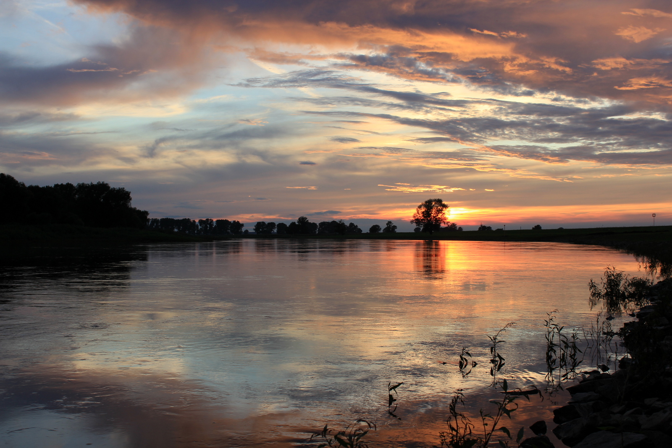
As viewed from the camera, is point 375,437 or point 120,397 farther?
point 120,397

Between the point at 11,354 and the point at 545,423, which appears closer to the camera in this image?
the point at 545,423

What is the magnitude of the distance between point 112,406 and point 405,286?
1434cm

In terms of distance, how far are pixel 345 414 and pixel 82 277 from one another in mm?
19716

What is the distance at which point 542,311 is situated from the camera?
1353 centimetres

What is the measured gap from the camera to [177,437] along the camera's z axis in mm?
5418

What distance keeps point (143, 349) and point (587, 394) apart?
26.7ft

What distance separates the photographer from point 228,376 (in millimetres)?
7469

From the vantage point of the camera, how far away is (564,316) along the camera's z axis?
12.9 metres

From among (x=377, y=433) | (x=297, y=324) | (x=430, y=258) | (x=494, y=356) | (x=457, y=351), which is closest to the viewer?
(x=377, y=433)

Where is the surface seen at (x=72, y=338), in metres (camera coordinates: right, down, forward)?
(-5.88, 2.56, 9.78)

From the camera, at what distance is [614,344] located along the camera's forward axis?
1013 cm

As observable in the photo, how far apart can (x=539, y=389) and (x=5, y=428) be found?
25.0 feet

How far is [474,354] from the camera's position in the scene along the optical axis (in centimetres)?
898

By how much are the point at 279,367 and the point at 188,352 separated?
6.92 ft

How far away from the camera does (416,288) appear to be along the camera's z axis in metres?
18.6

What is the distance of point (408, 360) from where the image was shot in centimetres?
843

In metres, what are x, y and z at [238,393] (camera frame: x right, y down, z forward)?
(-1.49, 2.60, 6.73)

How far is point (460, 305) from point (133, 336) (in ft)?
32.5

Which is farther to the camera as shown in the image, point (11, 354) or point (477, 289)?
point (477, 289)

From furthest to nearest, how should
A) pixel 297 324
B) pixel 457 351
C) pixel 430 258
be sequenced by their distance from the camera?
pixel 430 258 > pixel 297 324 > pixel 457 351

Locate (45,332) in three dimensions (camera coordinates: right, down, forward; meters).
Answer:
(-6.81, 2.54, 10.30)

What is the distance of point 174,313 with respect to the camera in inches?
504
